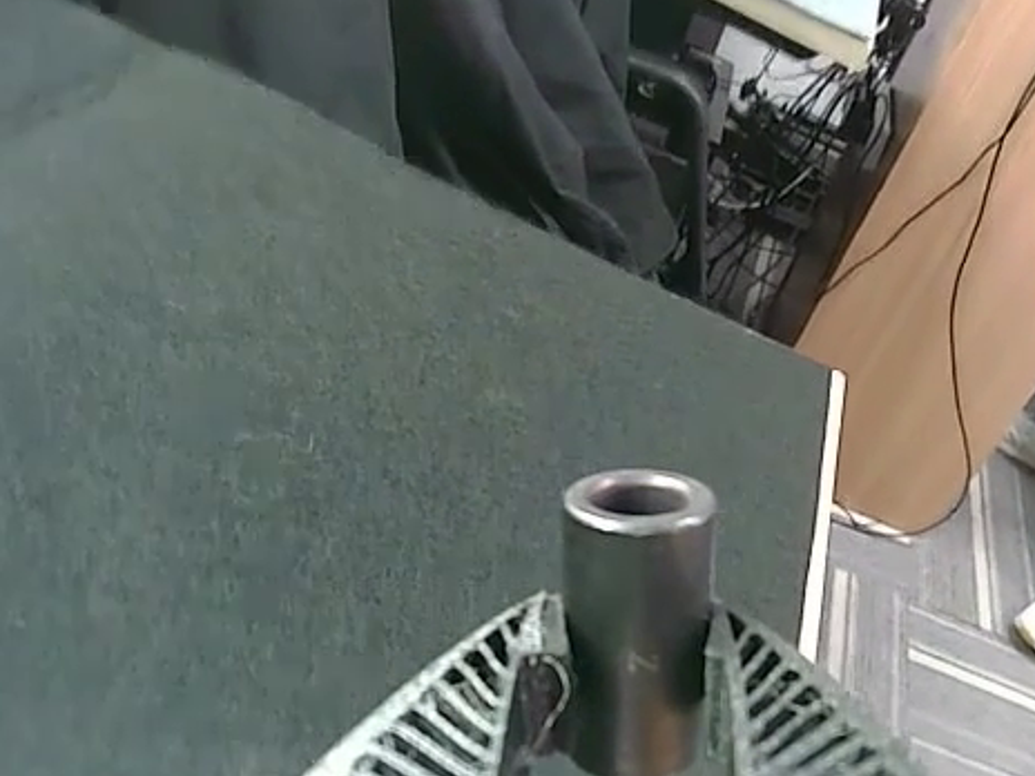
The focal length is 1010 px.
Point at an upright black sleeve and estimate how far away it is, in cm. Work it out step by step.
Position in the image: (641, 536)
Endpoints: (567, 622), (707, 627)
Size in the image = √((707 - 567)² + (627 - 622)²) = 140 px
Real size ≈ 1.8 cm
Depth = focal length · real size / size in the image = 1010 · 1.8 / 140 = 13.0 cm
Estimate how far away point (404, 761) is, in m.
0.100
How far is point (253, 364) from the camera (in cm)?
30.9
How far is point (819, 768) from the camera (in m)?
0.100
